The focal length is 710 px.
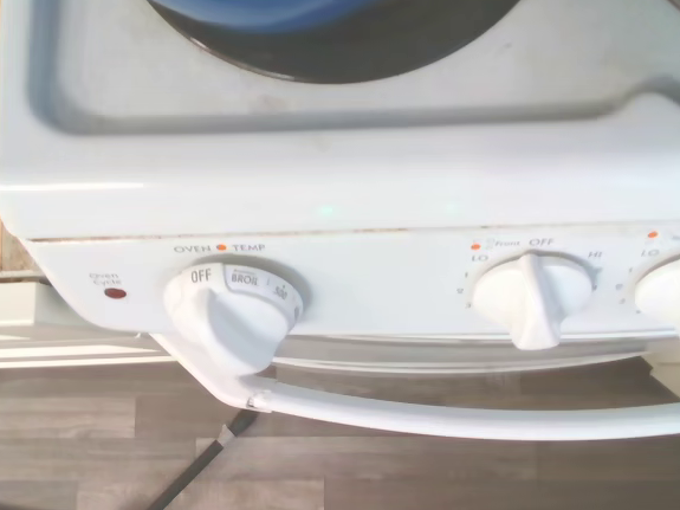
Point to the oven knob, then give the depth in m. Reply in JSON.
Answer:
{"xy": [234, 310], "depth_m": 0.294}

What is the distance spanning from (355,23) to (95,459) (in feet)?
3.564

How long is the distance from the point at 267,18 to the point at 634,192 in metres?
0.149

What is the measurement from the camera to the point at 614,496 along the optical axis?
1144mm

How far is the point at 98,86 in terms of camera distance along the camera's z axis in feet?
0.920

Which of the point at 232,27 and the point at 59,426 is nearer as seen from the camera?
the point at 232,27

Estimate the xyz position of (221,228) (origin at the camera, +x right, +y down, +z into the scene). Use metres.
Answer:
(-0.047, -0.010, 0.281)

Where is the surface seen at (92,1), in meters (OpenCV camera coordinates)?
(-0.099, -0.101, 0.286)

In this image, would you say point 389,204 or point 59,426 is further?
point 59,426

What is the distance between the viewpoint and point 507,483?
45.33 inches

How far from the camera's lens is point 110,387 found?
1.208 metres

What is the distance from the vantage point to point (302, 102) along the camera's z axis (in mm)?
278

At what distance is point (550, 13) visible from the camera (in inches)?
11.01

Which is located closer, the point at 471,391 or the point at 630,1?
the point at 630,1

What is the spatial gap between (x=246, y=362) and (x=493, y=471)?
3.118ft

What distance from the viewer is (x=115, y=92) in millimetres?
280

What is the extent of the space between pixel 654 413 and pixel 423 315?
0.154m

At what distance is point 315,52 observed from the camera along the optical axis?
0.277m
